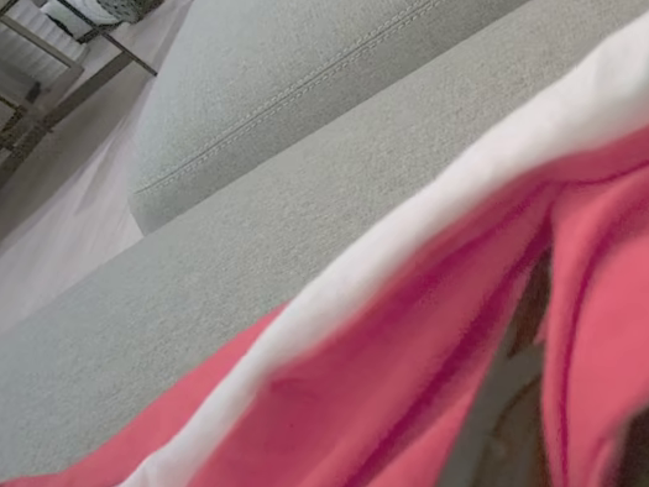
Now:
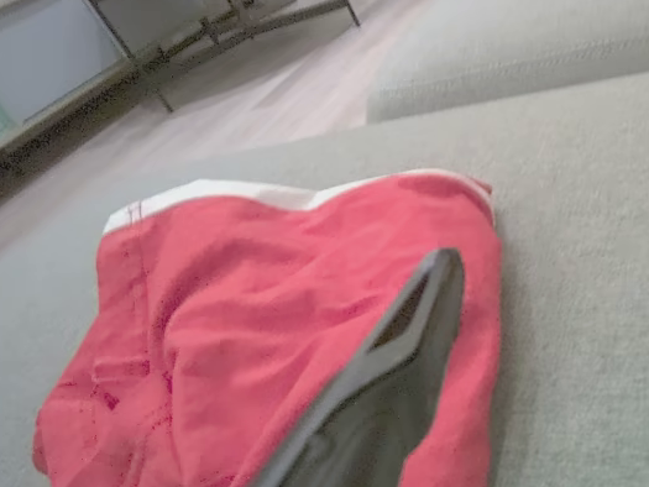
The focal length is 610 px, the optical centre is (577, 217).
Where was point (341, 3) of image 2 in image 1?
[127, 57]
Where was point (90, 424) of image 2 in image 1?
out of view
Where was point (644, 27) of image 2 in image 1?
[394, 8]
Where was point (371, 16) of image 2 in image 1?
[166, 59]
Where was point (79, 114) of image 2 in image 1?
out of view
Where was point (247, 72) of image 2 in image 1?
[58, 173]
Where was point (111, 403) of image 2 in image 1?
out of view
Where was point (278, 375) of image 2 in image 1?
out of view
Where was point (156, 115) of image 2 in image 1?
out of view
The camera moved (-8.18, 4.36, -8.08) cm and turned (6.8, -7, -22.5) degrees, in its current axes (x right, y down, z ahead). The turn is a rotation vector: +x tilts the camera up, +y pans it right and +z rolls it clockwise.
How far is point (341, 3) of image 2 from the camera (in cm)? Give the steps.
In image 1: (127, 57)
Lens distortion: too large to triangulate
Depth by eye ≈ 222.8 cm
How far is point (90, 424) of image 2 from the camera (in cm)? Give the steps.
In image 1: out of view, so can't triangulate
Depth by eye ≈ 19.3 cm
